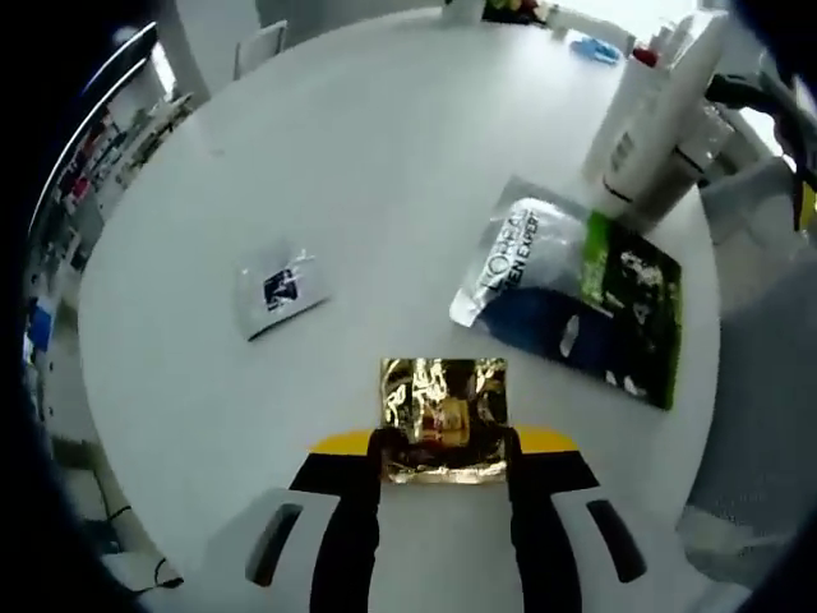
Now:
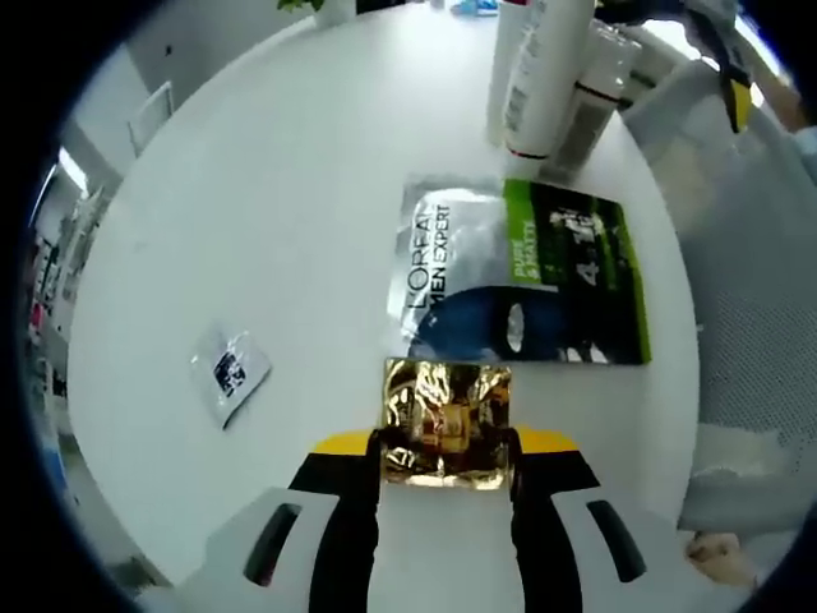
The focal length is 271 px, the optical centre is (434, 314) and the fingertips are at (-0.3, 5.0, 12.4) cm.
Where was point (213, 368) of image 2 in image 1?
[264, 279]
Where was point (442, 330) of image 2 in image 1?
[506, 315]
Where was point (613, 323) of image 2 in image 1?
[650, 363]
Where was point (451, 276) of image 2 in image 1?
[528, 272]
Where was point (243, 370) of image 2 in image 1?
[296, 291]
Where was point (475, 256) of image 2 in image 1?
[553, 262]
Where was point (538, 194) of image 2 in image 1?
[615, 232]
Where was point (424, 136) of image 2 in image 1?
[530, 149]
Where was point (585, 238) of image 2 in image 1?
[645, 282]
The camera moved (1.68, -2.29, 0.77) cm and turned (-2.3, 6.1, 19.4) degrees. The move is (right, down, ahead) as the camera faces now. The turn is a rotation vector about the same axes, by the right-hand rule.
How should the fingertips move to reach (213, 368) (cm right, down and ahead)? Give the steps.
In image 1: (264, 279)
Lens distortion: too large to triangulate
Depth ≈ 13.1 cm
Right of the camera ≈ -14.5 cm
Down from the camera ≈ 3.5 cm
From the fingertips = (right, down, depth) - fingertips = (-14.5, 3.5, 13.1) - (-0.3, 5.0, 12.4) = (-14.2, -1.5, 0.7) cm
Is that point where the fingertips would close? no
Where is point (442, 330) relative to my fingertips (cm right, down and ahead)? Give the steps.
In image 1: (506, 315)
Lens distortion: small
With the camera's turn undone = (506, 315) rotated by (2.3, -6.1, -19.4) degrees = (471, 286)
Shift in y = 286 - 330 = -44 px
Pixels from centre = 286 - 314 = -28 px
Depth = (focal length · move down - pixels from centre · move ahead) / shift = (271 · (-2.29) - (-28) · 0.77) / (-44) = (-620.59 - (-21.56)) / (-44) = -599.03 / (-44) = 13.6 cm
Right of the camera = (x - centre x) · depth / focal length = (442 - 434) · 13.6 / 271 = 0.4 cm
Down from the camera = (y - centre y) · depth / focal length = (330 - 314) · 13.6 / 271 = 0.8 cm
From the fingertips = (right, down, depth) - fingertips = (0.4, 0.8, 13.6) - (-0.3, 5.0, 12.4) = (0.7, -4.2, 1.2) cm
Is that point where the fingertips would close? no
